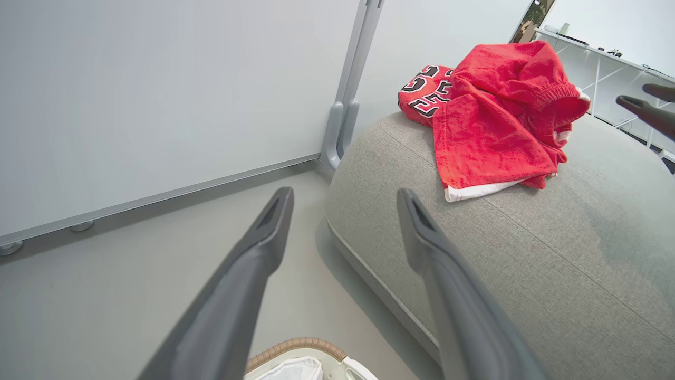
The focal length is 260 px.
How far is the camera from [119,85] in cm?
35.9

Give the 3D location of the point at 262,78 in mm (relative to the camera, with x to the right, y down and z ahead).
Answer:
(-150, -201, 506)

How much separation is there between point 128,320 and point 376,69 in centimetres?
76.2

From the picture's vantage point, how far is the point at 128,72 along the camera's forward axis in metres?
0.358

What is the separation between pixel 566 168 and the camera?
14.47 inches

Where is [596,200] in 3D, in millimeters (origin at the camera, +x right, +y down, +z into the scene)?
(334, 27, 320)

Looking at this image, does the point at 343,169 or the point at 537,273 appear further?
the point at 343,169

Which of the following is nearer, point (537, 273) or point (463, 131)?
point (537, 273)

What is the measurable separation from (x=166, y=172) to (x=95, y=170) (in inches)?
4.22

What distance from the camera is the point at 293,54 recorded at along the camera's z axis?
52.0 centimetres

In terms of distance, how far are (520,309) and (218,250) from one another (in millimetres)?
510

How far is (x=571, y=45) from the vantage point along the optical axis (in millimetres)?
2678

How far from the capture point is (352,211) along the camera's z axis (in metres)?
0.438

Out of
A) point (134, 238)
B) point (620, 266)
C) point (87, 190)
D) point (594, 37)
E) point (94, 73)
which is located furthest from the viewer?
point (594, 37)

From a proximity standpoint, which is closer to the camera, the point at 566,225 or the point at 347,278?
the point at 566,225

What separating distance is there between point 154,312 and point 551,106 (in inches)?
25.59

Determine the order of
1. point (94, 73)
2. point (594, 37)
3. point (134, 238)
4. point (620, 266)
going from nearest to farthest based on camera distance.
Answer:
point (620, 266) → point (94, 73) → point (134, 238) → point (594, 37)

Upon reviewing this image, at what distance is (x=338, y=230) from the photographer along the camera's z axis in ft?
1.579

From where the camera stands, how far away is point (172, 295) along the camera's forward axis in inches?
17.07

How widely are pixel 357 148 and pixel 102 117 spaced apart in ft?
1.285

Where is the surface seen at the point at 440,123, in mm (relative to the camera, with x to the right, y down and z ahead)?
(141, -78, 354)

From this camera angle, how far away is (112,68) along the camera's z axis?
13.45 inches

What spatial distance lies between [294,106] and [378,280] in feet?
1.374
